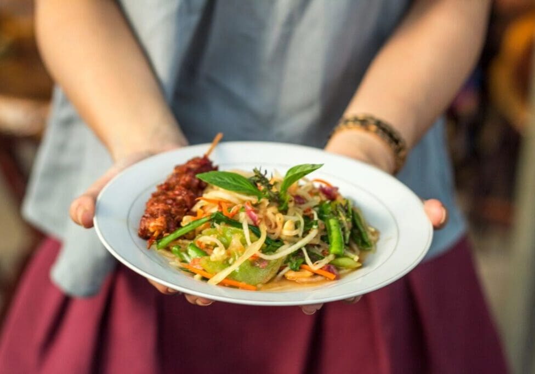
### To grasp the fried meat on skewer, what opening width is needed?
3.3 centimetres.

### distance from camera to the green bean @ (182,231)?
75.6 centimetres.

### What is the real-world size of the plate of food @ (261,224) at its longest?
26.5 centimetres.

### What's the real length of the shredded carrot @ (222,282), longest dimension?
5.8 centimetres.

### Let me know the depth of the shredded carrot @ (222,282).
71.3 centimetres.

### Can you tell how far the fried meat on skewer is from the camera?
77.7 centimetres.

